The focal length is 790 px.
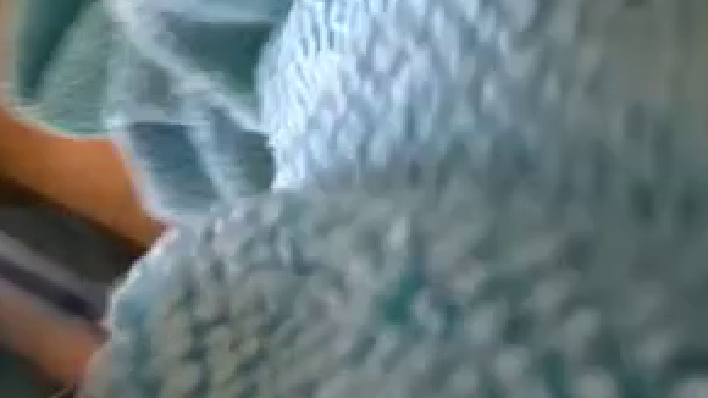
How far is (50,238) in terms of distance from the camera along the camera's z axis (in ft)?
0.732

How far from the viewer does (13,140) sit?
0.731 ft

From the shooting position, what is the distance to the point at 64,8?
167 mm

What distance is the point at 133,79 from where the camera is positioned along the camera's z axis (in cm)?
15.8

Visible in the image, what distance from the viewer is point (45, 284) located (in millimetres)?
224
